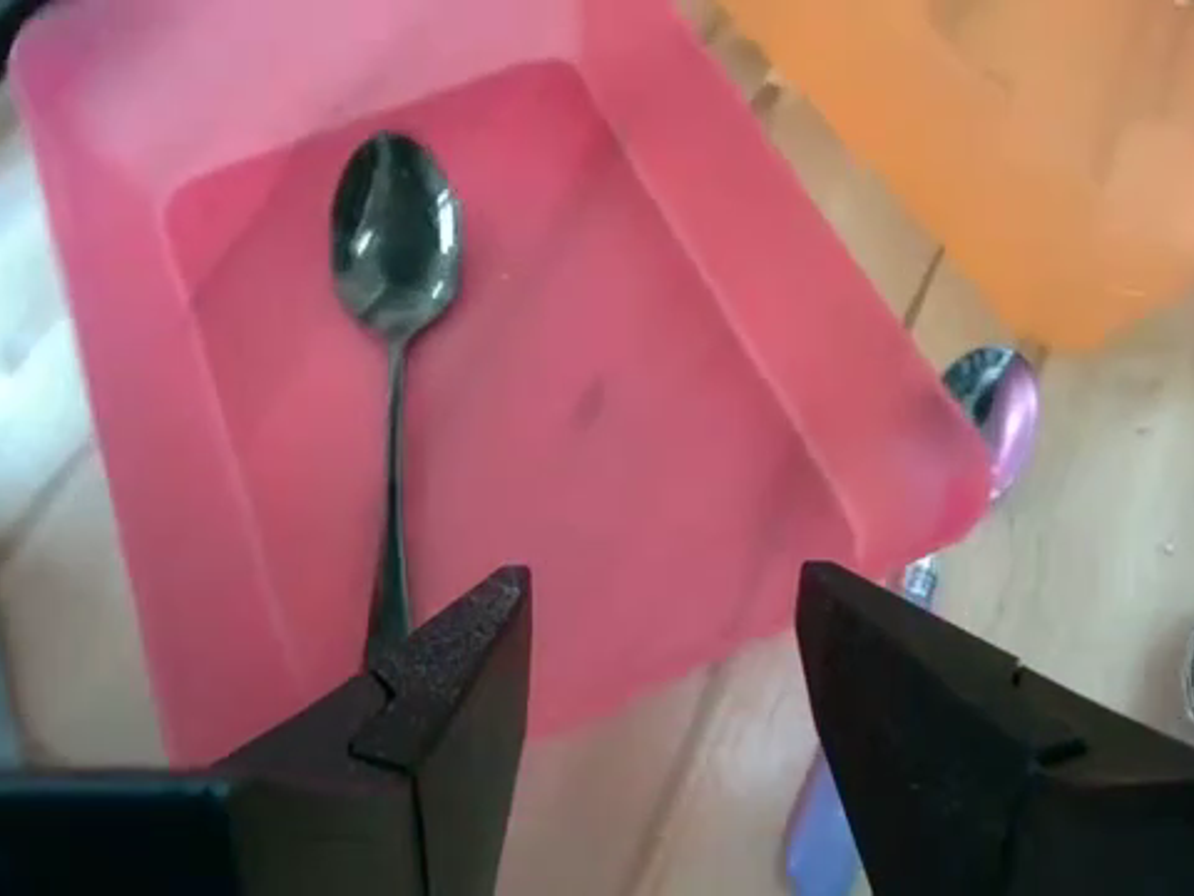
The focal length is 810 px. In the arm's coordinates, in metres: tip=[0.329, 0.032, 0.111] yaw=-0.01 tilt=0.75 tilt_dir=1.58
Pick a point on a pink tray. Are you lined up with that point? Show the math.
Pink tray: pixel (682, 431)
Where the gripper would land if lowered straight down: (637, 700)
Offset right in the picture ≈ 0.015 m
Offset up in the picture ≈ 0.082 m
Picture right, in the arm's axes = (cos(yaw), sin(yaw)) = (cos(-0.01), sin(-0.01)) = (1.000, -0.010)
Picture up, in the arm's axes = (-sin(yaw), cos(yaw)) = (0.010, 1.000)
Move = offset right · picture right + offset up · picture up = 0.015 · (1.000, -0.010) + 0.082 · (0.010, 1.000) = (0.016, 0.082) m
New position = tip + move = (0.329, 0.032) + (0.016, 0.082) = (0.345, 0.114) m
Distance to move = √(0.016² + 0.082²) = 0.084 m
Lined up (within 0.02 m)? 0.084 ≥ 0.02, so no
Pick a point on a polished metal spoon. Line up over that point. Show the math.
Polished metal spoon: pixel (988, 377)
Where the gripper would land if lowered straight down: (637, 700)
Offset right in the picture ≈ 0.105 m
Offset up in the picture ≈ 0.089 m
Picture right, in the arm's axes = (cos(yaw), sin(yaw)) = (cos(-0.01), sin(-0.01)) = (1.000, -0.010)
Picture up, in the arm's axes = (-sin(yaw), cos(yaw)) = (0.010, 1.000)
Move = offset right · picture right + offset up · picture up = 0.105 · (1.000, -0.010) + 0.089 · (0.010, 1.000) = (0.106, 0.088) m
New position = tip + move = (0.329, 0.032) + (0.106, 0.088) = (0.435, 0.120) m
Distance to move = √(0.106² + 0.088²) = 0.138 m
Lined up before moving (within 0.02 m)? 0.138 ≥ 0.02, so no
